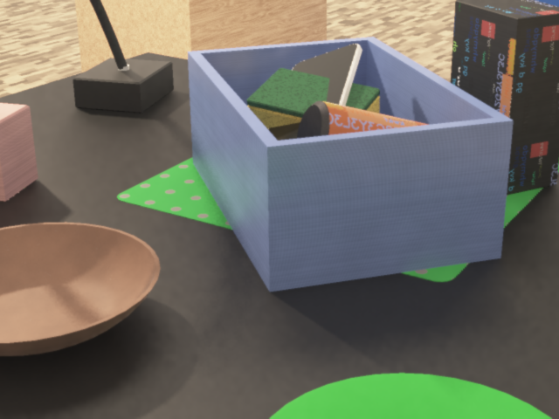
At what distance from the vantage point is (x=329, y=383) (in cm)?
63.5

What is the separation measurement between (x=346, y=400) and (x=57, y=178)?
0.49 m

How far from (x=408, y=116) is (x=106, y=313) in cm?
37.0

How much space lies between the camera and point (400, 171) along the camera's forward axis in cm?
74.4

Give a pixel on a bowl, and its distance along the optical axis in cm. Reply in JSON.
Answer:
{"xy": [29, 287], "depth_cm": 75.5}

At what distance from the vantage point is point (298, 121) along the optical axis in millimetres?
860

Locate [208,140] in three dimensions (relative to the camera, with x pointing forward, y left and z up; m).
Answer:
(0.919, 0.068, 0.066)

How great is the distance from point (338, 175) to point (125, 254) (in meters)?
0.18

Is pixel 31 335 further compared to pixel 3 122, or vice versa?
pixel 3 122

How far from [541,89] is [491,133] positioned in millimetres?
172

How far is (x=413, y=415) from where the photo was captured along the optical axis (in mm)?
588

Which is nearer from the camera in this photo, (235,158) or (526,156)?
(235,158)

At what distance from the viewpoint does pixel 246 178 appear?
78.1 cm

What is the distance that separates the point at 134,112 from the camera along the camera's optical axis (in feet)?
3.87

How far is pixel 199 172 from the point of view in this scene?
0.99 m

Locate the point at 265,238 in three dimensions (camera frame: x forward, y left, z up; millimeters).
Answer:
(743, 10, -23)

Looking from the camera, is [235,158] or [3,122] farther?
[3,122]

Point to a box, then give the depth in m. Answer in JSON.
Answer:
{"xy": [518, 77], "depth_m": 0.880}

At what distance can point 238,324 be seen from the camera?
70.7 centimetres
